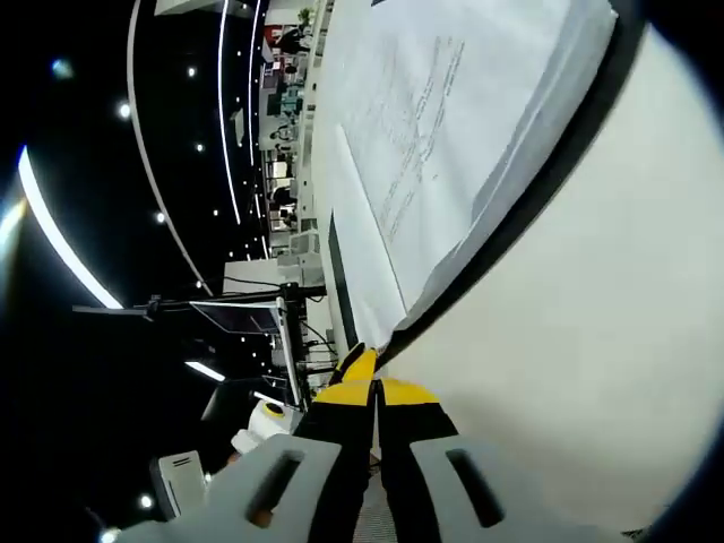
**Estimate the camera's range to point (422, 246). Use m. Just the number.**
0.126

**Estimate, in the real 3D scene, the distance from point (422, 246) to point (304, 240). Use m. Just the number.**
3.314

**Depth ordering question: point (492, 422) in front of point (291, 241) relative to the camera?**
yes

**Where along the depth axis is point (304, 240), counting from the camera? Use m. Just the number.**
3.257

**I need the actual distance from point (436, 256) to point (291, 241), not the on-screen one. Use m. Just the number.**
3.400

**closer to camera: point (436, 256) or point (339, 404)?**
point (339, 404)

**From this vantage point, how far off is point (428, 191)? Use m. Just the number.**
0.113

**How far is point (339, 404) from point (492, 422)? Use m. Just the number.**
0.077

